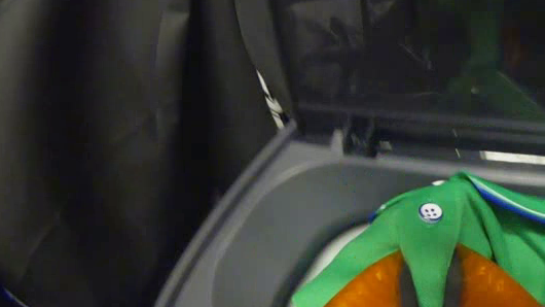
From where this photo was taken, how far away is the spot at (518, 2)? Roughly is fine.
14 cm
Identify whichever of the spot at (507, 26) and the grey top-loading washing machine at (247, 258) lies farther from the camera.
The grey top-loading washing machine at (247, 258)
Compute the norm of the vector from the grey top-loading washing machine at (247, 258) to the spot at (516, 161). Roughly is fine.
23 cm
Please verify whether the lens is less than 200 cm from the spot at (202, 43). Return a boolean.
True
